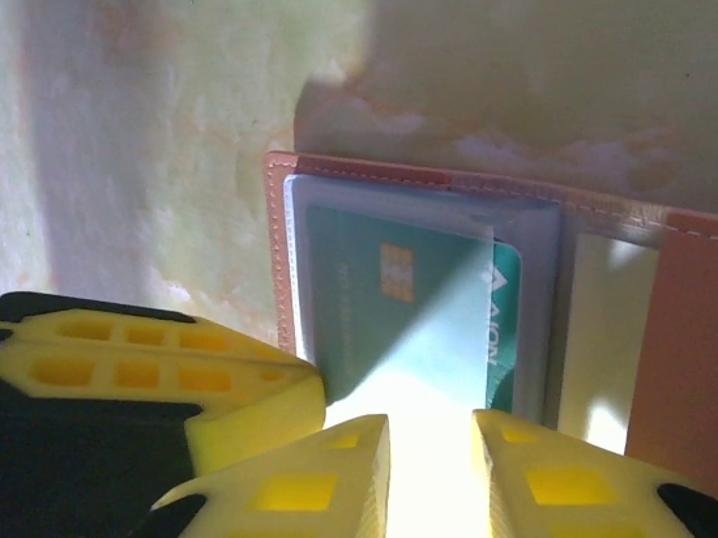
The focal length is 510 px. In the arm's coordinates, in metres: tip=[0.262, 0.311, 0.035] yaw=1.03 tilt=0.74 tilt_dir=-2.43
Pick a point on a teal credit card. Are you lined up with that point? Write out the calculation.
Teal credit card: pixel (415, 302)
Going straight down, the gripper lands at: (453, 420)
Error right in the image ≈ -0.008 m
Error up in the image ≈ 0.023 m
Image right, in the arm's axes = (cos(yaw), sin(yaw)) = (cos(1.03), sin(1.03)) = (0.515, 0.857)
Image up, in the arm's axes = (-sin(yaw), cos(yaw)) = (-0.857, 0.515)
Move = error right × image right + error up × image up = -0.008 × (0.515, 0.857) + 0.023 × (-0.857, 0.515) = (-0.024, 0.005) m
Goal = tip + move = (0.262, 0.311) + (-0.024, 0.005) = (0.238, 0.316) m
Distance to move = √((-0.024)² + 0.005²) = 0.025 m
Lined up (within 0.02 m)? 0.025 ≥ 0.02, so no
